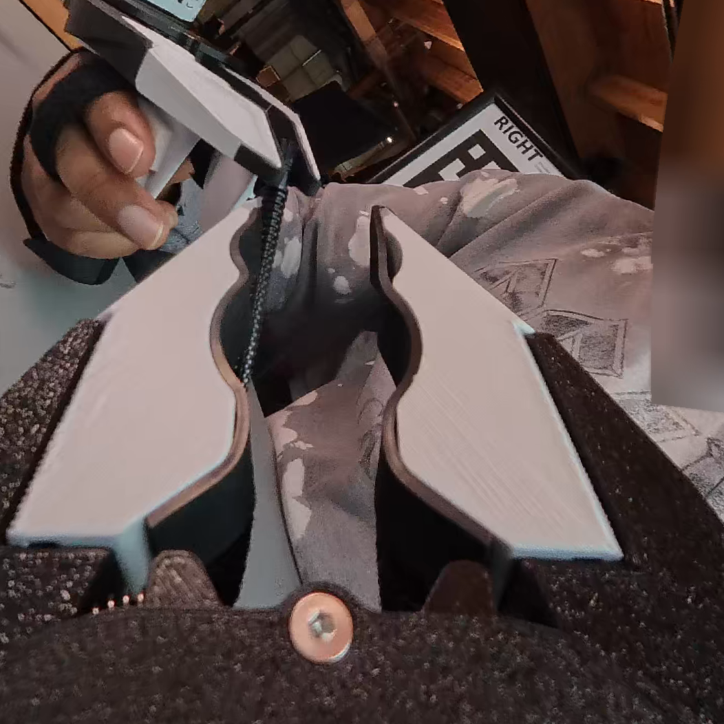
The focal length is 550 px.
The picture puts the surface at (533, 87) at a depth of 4418 mm.
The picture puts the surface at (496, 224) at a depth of 417 mm.
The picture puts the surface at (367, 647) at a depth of 56 mm.
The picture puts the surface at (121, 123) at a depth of 173 mm.
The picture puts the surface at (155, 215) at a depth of 186 mm.
